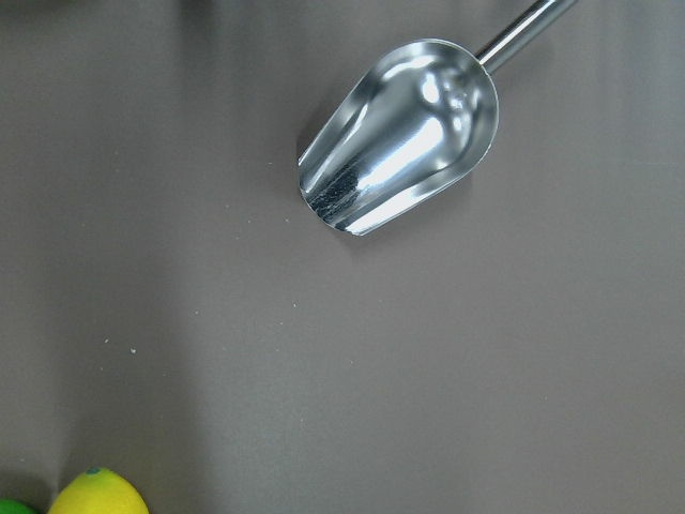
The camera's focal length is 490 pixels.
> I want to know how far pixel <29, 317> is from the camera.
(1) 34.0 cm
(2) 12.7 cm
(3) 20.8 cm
(1)
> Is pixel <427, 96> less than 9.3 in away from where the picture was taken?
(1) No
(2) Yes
(1)
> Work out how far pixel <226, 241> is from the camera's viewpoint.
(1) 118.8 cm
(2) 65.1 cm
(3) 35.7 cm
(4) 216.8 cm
(3)
